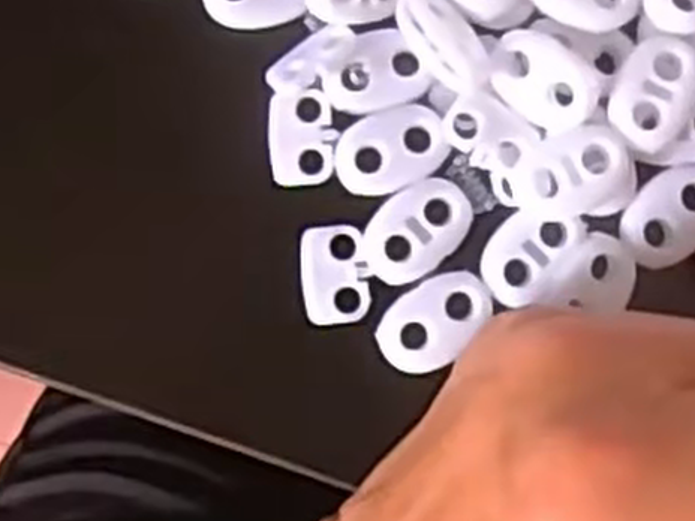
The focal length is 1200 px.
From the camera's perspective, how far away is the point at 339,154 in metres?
0.230

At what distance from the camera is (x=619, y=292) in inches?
9.09

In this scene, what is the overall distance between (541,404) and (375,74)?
0.285 feet

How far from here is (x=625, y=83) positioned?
22.3 centimetres

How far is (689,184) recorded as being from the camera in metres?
0.231

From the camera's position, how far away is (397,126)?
9.07 inches

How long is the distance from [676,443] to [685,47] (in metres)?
0.097

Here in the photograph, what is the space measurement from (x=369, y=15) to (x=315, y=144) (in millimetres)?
27

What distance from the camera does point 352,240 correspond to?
0.759 feet

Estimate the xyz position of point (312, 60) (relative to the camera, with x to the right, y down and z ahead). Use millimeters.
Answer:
(-7, -38, 226)

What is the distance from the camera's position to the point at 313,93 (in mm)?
230

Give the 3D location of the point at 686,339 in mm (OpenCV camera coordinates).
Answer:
(50, 11, 177)

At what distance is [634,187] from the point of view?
0.230 m

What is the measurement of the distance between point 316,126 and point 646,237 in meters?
0.067

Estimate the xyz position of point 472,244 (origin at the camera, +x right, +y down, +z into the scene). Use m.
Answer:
(0.024, -0.003, 0.231)

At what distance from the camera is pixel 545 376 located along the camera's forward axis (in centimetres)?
17.1

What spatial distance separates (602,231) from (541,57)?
36mm
